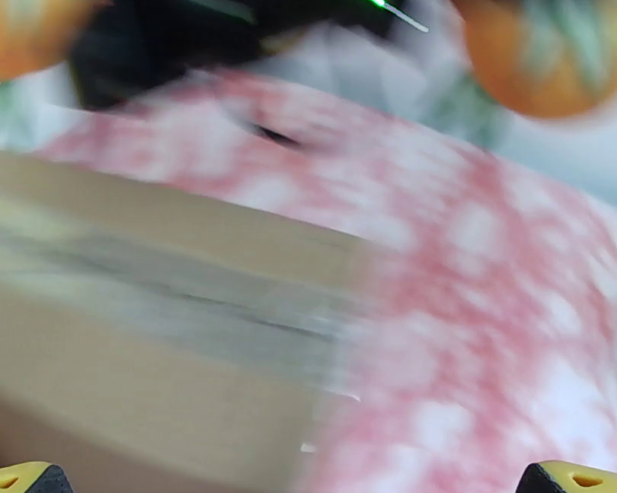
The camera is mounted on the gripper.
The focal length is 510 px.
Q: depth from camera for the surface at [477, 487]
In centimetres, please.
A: around 31.6 centimetres
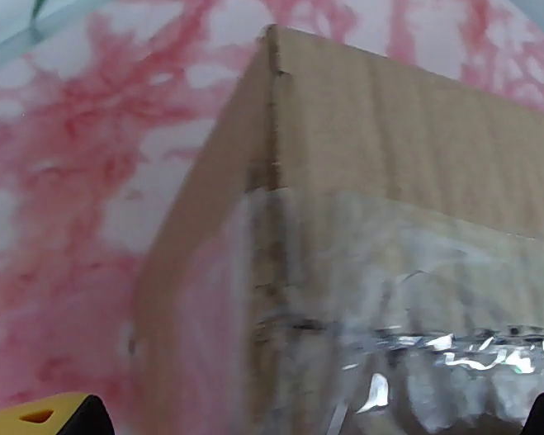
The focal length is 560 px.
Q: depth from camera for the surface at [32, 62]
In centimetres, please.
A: around 27.5 centimetres
